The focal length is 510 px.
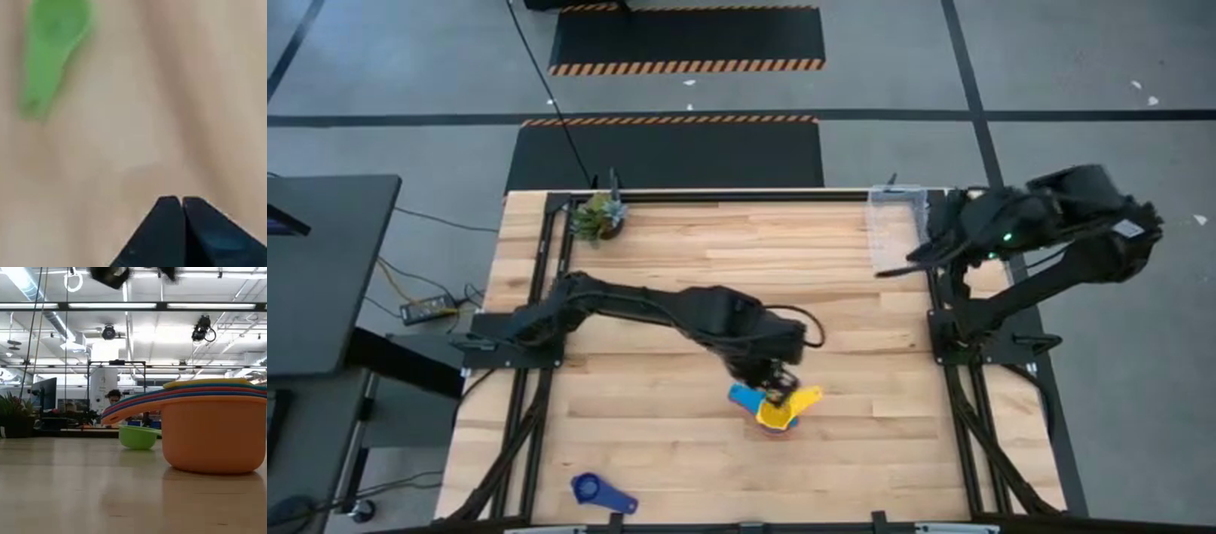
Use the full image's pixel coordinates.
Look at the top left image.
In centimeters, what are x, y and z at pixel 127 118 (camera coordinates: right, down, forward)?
(-0.5, -1.4, 49.2)

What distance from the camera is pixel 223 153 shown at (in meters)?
0.481

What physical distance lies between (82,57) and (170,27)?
0.094 metres

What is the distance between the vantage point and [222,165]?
47.7cm

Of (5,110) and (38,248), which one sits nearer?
(38,248)

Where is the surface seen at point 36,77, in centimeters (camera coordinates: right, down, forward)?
(-9.1, -5.3, 48.7)

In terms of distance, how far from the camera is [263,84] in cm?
50.1

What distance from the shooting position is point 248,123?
1.604 feet

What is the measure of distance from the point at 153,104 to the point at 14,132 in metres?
0.135

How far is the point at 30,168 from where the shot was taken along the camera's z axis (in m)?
0.479

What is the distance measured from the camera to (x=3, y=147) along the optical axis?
0.486 m

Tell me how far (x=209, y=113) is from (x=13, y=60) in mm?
201

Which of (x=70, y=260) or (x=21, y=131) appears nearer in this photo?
(x=70, y=260)

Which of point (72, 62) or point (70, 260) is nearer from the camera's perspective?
point (70, 260)

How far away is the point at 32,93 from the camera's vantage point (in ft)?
1.598

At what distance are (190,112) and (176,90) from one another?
2.6 centimetres

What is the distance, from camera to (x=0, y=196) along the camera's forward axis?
1.547ft
